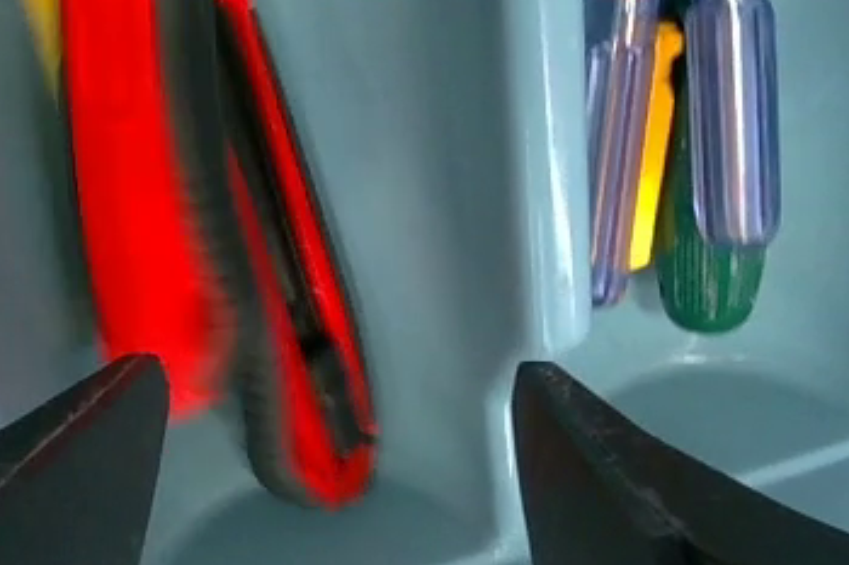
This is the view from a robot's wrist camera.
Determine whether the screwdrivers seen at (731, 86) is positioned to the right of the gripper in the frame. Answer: yes
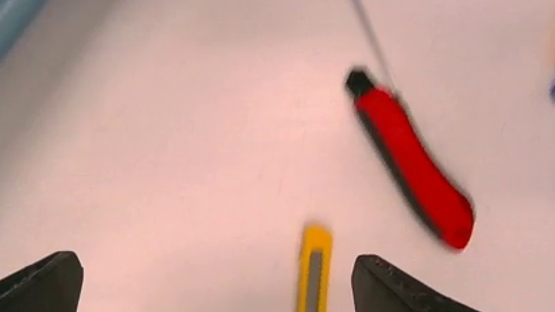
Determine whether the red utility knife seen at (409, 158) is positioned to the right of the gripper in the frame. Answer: yes
